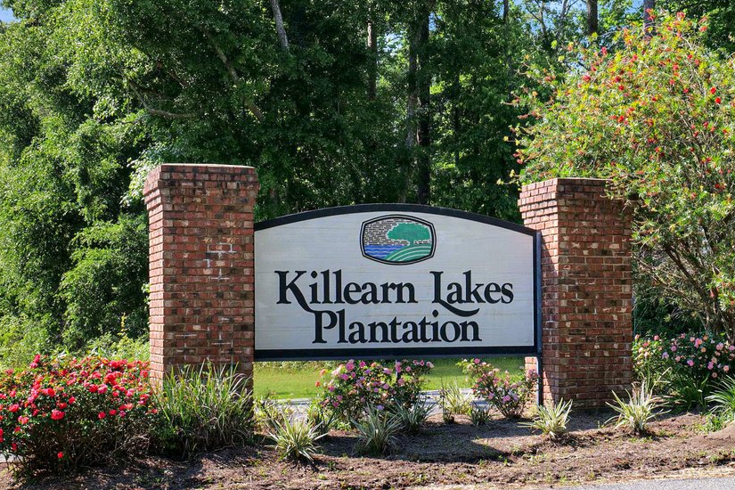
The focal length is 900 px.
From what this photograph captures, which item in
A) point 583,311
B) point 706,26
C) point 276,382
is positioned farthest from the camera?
point 276,382

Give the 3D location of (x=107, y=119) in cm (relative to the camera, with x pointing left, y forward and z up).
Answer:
(822, 2921, 395)

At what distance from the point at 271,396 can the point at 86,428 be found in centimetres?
281

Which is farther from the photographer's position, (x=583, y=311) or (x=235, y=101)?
(x=235, y=101)

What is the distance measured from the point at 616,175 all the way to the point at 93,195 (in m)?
20.2

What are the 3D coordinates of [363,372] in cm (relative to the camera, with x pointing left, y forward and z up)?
(5, 986, -141)

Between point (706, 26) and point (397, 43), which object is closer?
point (706, 26)

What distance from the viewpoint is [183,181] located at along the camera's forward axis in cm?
955

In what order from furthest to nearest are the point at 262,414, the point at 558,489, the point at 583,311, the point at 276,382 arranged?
1. the point at 276,382
2. the point at 583,311
3. the point at 262,414
4. the point at 558,489

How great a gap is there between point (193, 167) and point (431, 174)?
23040 millimetres

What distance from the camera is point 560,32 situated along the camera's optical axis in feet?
120

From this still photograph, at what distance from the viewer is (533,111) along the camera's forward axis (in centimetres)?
1570

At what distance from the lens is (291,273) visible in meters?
10.3

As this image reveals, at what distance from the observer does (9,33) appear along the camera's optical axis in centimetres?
3327

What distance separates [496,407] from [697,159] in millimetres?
4139

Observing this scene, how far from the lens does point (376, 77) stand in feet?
97.8

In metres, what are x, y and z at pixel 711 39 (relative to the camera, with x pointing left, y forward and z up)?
(-12.33, 32.04, 7.36)

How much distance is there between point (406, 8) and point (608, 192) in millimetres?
19703

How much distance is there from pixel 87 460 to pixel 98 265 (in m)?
17.9

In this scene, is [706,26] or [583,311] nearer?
[583,311]

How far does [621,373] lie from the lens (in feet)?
36.5

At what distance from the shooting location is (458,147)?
30.9 metres

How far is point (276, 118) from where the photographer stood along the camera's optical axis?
25.2 metres
